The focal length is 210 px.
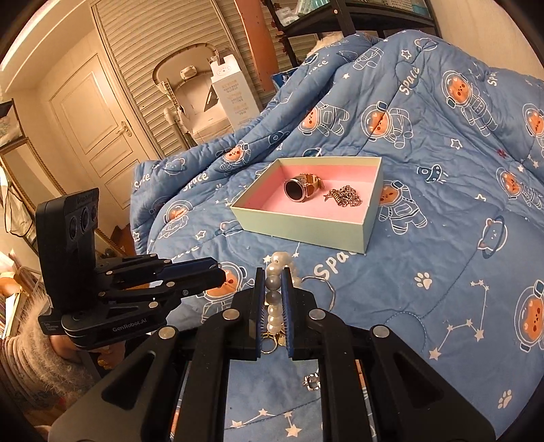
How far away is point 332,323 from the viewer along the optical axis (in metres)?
0.071

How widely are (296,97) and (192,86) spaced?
119.4 cm

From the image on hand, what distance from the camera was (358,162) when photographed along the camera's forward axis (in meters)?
0.304

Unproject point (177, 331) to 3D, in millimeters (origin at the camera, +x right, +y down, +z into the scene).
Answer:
(-36, 43, 66)

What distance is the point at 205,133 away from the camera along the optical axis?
1228 mm

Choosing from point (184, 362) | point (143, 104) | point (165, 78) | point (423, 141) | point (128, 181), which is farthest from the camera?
point (128, 181)

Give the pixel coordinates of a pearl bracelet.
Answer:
(275, 302)

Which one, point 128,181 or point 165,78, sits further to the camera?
point 128,181

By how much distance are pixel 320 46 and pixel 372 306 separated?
2.843ft

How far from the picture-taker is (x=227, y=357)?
0.207 feet

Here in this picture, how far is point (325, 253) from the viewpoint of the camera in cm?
25.0

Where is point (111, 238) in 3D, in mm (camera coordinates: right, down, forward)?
(-2011, 237, 2062)

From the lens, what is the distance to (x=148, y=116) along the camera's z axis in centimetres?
124.3

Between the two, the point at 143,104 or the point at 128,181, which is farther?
the point at 128,181

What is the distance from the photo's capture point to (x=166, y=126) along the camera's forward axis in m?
1.312

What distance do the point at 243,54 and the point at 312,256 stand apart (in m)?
1.664

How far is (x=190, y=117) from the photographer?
126.0cm

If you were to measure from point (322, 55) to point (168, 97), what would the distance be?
1.192 meters
